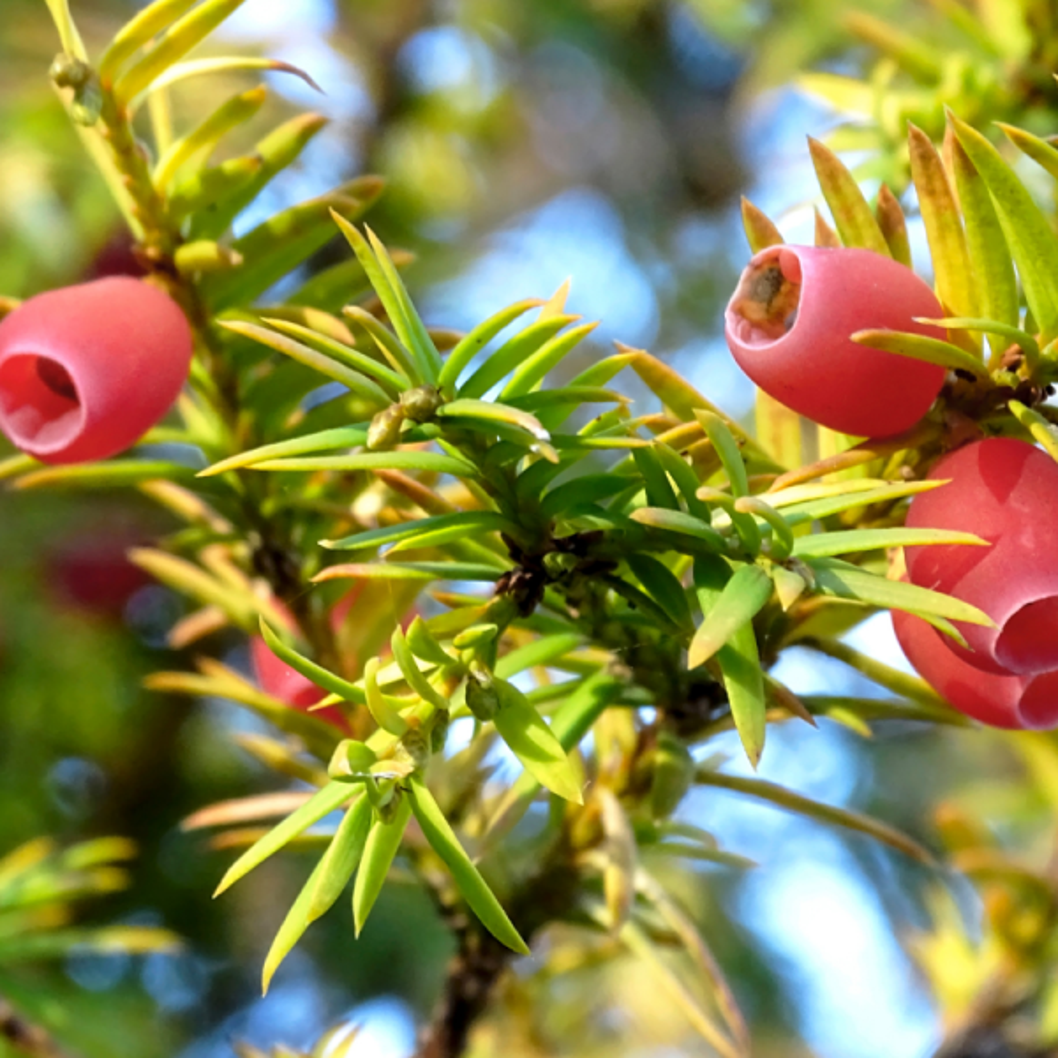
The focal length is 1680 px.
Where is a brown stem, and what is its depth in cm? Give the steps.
Location: (223, 381)
Edges: (106, 85), (323, 662)
Size in pixels = sqrt((323 - 106)**2 + (662 - 85)**2) = 616 px
Actual size ~ 3.6 cm
Depth = focal length * actual size / size in pixels = 1680 * 3.6 / 616 = 9.8 cm
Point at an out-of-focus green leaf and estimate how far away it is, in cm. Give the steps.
Location: (817, 812)
Edges: (699, 769), (931, 856)
Size in pixels = sqrt((931 - 699)**2 + (856 - 769)**2) = 248 px
Actual size ~ 1.4 cm
Depth = focal length * actual size / size in pixels = 1680 * 1.4 / 248 = 9.5 cm
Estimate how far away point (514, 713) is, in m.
0.076
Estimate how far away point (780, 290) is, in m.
0.081
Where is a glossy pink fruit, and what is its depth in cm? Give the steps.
Location: (819, 330)
Edges: (743, 275), (931, 401)
Size in pixels = sqrt((931 - 743)**2 + (401 - 275)**2) = 226 px
Actual size ~ 1.0 cm
Depth = focal length * actual size / size in pixels = 1680 * 1.0 / 226 = 7.4 cm
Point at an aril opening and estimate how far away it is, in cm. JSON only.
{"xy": [767, 298], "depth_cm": 8.0}
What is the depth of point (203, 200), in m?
0.094
